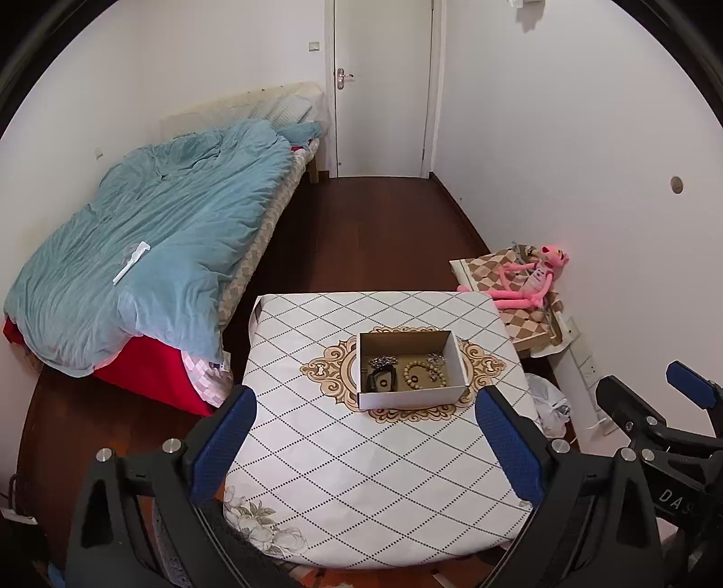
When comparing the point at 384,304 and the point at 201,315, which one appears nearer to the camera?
the point at 201,315

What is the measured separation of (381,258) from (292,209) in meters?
0.872

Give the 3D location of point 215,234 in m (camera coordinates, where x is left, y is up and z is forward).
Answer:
(0.386, 0.188, 0.624)

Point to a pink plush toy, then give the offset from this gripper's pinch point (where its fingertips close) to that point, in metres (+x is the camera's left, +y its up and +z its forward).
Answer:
(529, 281), offset (-0.619, 0.132, 0.776)

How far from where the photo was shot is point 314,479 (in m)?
0.368

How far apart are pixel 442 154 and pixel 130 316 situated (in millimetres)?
2348

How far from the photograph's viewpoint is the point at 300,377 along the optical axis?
0.497 meters

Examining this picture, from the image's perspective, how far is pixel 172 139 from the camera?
4.668ft

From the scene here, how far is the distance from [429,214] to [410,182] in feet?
2.115

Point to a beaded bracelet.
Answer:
[418, 373]

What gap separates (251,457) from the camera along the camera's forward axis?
38.2cm

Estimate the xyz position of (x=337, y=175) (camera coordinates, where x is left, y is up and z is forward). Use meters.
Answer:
(0.251, 1.210, 2.338)

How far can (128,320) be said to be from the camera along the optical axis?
0.429 m

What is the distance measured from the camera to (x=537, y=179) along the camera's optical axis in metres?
0.898

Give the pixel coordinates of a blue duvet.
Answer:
(149, 240)

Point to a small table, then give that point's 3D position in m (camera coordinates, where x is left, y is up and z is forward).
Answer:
[362, 475], at (0.004, -0.263, 0.375)

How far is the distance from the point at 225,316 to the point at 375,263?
3.078 feet

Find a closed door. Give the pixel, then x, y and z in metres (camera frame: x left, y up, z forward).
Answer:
[384, 86], at (-0.165, 1.801, 1.736)

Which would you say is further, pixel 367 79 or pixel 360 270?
pixel 367 79

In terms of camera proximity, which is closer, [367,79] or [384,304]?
[384,304]

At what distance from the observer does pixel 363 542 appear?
0.296 metres

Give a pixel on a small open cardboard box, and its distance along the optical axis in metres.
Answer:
[409,396], 0.419 metres

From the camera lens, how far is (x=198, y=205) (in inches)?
30.00
